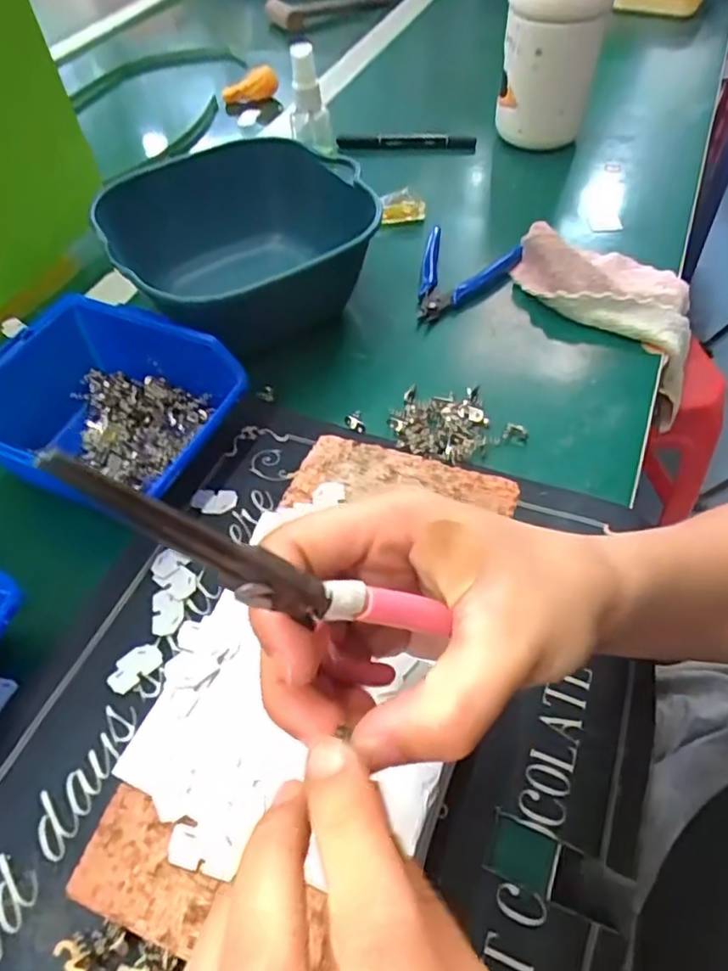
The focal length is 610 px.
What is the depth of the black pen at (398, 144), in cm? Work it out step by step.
Edges: (336, 141), (476, 144)
Physical span across the line of sight ≈ 13.9 cm
Span in the image = sqrt((476 - 336)^2 + (144 - 141)^2) = 140 px
Depth = focal length * physical span / span in the image = 610 * 13.9 / 140 = 60.6 cm
